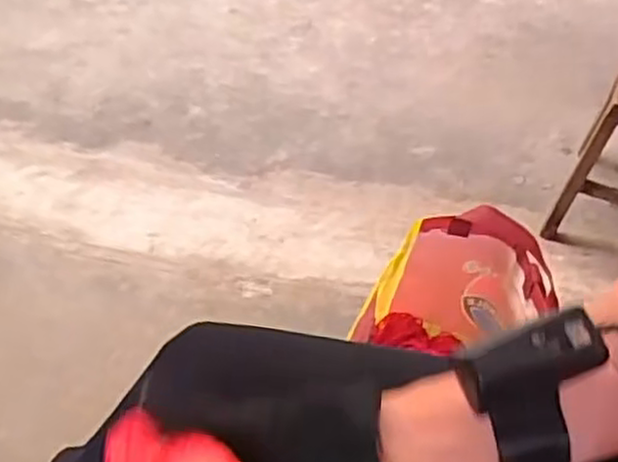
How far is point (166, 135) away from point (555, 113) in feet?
2.612

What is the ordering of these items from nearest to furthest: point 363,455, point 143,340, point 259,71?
point 363,455, point 143,340, point 259,71

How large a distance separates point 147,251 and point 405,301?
0.478 m

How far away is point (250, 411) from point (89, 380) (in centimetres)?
75.3

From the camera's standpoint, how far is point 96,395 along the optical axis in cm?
103.8

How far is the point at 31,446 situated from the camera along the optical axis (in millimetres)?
969

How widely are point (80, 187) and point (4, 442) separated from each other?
0.521 metres

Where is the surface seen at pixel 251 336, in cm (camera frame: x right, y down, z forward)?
(-4.1, 7.7, 54.9)

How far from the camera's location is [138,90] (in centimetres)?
161.4

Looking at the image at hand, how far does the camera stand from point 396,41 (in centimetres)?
176.6

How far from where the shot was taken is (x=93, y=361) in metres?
1.081

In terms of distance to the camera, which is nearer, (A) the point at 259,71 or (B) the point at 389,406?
(B) the point at 389,406

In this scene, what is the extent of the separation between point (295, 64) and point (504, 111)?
482mm

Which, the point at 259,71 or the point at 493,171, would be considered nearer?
the point at 493,171

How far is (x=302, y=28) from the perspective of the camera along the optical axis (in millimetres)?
1814

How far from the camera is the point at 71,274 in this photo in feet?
3.921

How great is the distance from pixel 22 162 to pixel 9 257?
0.969 feet

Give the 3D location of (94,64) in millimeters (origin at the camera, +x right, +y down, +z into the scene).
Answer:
(-471, -366, 1686)

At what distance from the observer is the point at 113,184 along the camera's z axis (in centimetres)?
137.3

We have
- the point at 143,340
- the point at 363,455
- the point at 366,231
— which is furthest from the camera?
the point at 366,231

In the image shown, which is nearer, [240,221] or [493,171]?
[240,221]

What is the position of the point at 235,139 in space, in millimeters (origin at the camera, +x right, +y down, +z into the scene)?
(-145, -182, 1496)

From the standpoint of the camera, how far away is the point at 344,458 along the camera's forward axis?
0.370 metres
